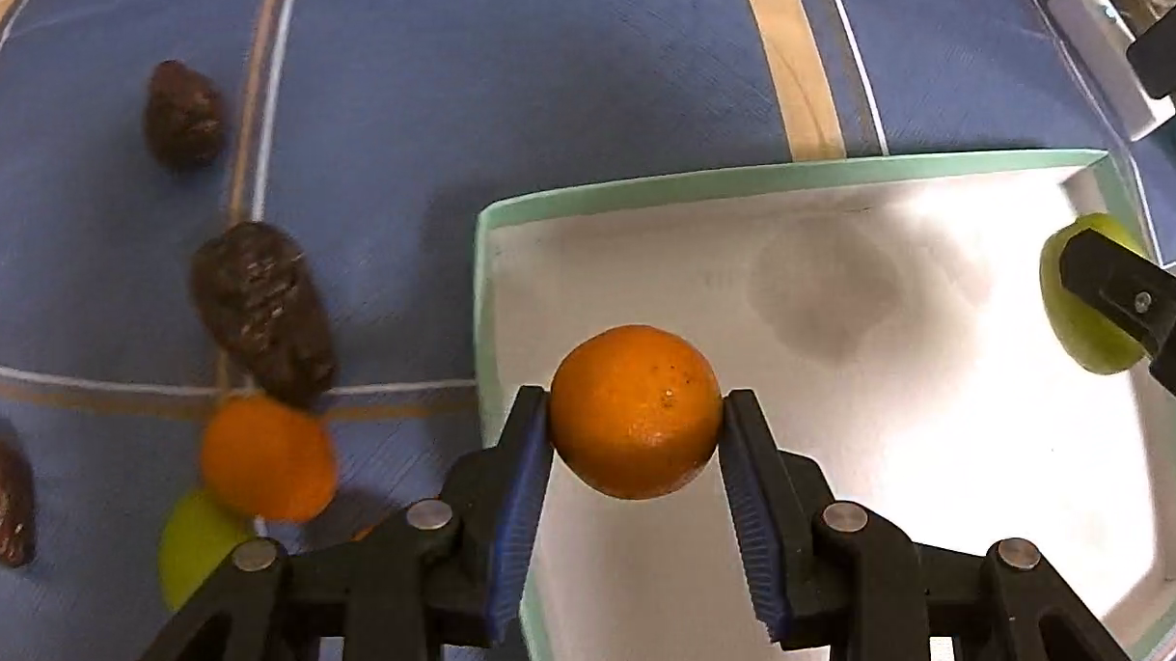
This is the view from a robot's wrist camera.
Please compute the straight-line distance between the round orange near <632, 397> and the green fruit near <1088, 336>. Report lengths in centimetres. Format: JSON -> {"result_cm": 13.0}
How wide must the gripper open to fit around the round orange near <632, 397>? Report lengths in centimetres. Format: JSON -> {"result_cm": 3.2}
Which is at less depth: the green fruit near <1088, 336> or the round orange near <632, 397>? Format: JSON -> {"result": "round orange"}
